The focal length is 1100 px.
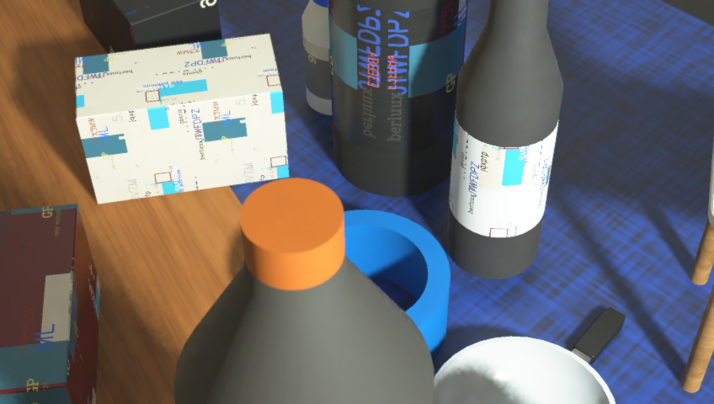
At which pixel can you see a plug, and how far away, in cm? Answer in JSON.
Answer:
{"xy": [599, 335], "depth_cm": 66.2}

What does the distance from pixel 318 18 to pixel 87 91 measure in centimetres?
16.6

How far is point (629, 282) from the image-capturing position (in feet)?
2.30

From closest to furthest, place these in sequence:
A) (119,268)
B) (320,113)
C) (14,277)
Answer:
(14,277)
(119,268)
(320,113)

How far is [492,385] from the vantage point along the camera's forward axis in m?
0.64

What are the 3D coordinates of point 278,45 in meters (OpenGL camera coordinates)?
(-0.063, 0.125, -0.878)

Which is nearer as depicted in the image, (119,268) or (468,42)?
(119,268)

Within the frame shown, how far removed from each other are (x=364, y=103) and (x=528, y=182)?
0.403ft

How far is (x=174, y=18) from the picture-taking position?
788 millimetres

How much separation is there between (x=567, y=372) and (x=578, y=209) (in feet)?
0.50

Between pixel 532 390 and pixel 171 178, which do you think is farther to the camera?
pixel 171 178

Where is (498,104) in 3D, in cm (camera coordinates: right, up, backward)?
(7.7, 5.3, -60.5)

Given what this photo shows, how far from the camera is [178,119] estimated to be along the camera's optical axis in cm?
71.5

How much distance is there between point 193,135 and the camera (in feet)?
2.39

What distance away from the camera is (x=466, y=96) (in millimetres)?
617

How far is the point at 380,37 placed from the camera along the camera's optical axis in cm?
66.2

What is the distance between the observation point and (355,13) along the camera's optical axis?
25.89 inches

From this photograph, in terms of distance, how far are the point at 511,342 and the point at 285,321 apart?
0.33m

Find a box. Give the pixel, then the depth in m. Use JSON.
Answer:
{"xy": [181, 118], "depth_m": 0.715}
